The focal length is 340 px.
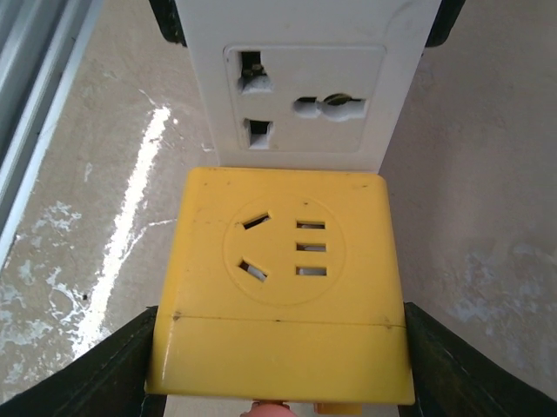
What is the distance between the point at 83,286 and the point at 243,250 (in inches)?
6.14

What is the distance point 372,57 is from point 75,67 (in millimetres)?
237

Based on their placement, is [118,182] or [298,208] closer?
[298,208]

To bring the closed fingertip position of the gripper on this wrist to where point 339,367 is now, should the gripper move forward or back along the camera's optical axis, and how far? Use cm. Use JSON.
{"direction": "back", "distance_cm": 2.4}

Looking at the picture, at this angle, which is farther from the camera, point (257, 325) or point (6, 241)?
point (6, 241)

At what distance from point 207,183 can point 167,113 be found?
0.14 m

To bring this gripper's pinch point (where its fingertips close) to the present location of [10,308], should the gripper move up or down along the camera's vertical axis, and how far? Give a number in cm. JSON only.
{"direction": "down", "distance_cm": 2.5}

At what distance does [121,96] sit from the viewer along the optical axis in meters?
0.22

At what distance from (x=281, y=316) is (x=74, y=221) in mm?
176

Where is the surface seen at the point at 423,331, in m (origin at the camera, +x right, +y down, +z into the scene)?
(0.033, 0.028, 0.076)

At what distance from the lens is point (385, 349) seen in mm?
73

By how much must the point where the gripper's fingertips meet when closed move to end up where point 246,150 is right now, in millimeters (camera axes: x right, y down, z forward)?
(-10, -49, 0)

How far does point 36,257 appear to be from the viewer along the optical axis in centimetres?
19.7

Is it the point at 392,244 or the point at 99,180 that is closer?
the point at 392,244

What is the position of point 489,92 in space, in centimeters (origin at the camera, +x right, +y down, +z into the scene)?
(14.1, -7.7, 22.6)

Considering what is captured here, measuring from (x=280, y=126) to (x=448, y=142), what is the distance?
17.2cm

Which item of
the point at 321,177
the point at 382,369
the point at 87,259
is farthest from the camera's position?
the point at 87,259

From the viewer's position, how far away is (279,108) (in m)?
0.08

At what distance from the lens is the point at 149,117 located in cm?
21.4

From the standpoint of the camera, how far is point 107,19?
22.4 cm

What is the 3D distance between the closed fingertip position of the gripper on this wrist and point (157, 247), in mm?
128

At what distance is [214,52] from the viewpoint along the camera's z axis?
0.234 feet

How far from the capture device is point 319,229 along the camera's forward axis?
0.09 m

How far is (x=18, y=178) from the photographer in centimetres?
21.7

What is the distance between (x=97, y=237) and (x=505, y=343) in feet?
0.82

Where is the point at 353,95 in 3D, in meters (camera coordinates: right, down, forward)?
(0.017, -0.026, 0.079)

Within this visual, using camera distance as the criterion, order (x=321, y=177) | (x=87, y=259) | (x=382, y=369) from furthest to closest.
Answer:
(x=87, y=259)
(x=321, y=177)
(x=382, y=369)
